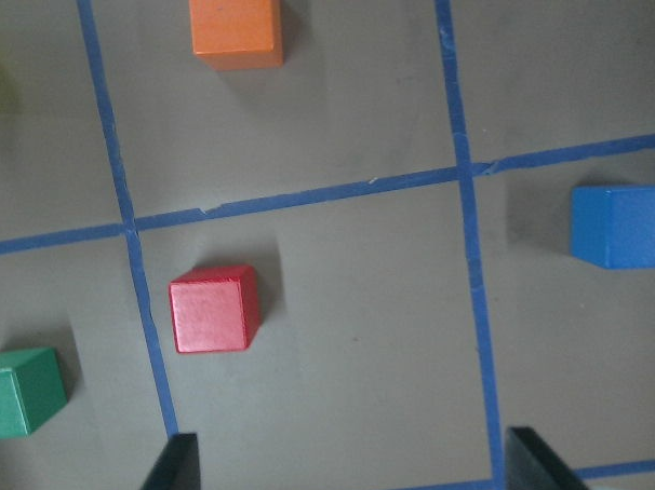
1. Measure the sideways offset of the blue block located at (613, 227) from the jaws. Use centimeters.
From here, 17.0 cm to the right.
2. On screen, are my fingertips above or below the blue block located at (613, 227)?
In the image, the fingertips are below the blue block located at (613, 227).
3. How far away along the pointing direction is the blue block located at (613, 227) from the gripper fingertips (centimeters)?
15.1 cm more.
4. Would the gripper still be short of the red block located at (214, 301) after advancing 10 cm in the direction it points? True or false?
True
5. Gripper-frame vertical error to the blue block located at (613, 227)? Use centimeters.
You'd move 6.1 cm up.
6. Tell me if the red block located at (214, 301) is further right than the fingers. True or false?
False
